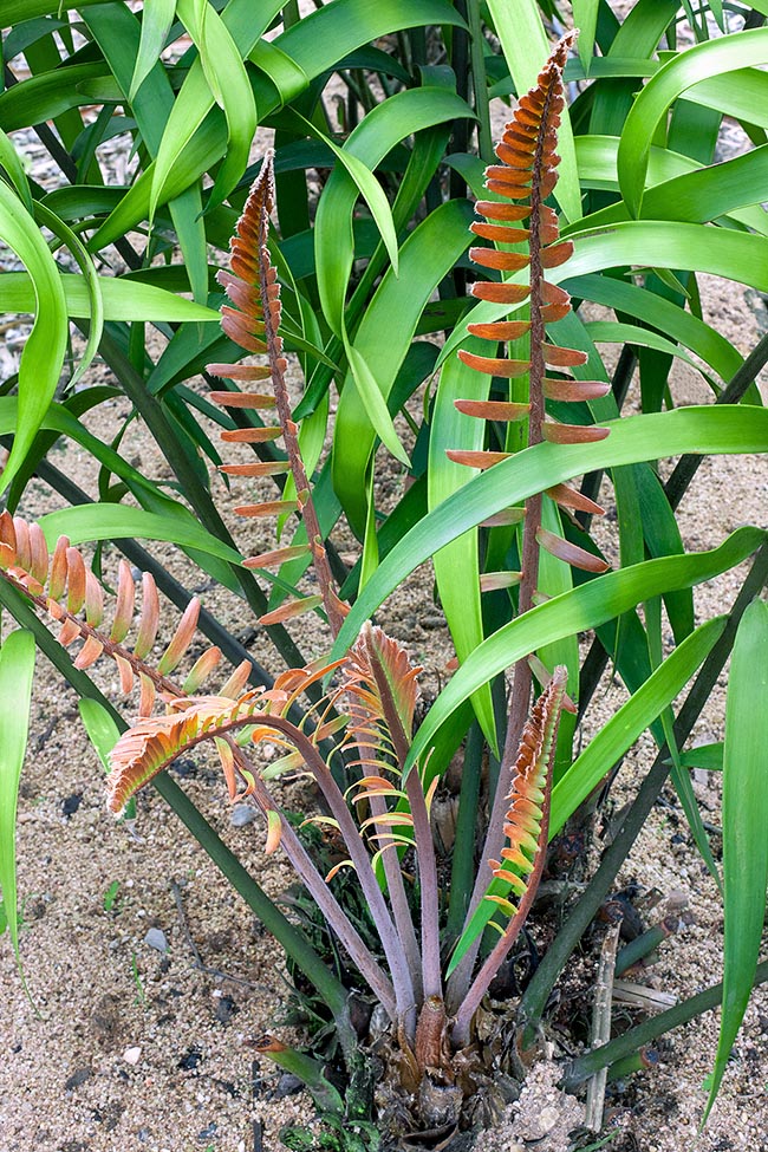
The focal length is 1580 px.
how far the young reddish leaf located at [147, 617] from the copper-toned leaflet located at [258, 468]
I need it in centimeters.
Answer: 13.0 centimeters.
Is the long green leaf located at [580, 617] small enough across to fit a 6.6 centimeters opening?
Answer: Yes.
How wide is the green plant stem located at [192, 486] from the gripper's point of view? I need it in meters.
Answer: 0.016 meters.
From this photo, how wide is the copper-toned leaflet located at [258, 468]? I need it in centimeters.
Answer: 1.1 centimeters.
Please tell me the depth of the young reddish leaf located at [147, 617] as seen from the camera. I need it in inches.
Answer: 41.7 inches.
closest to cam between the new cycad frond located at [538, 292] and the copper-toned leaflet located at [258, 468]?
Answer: The new cycad frond.
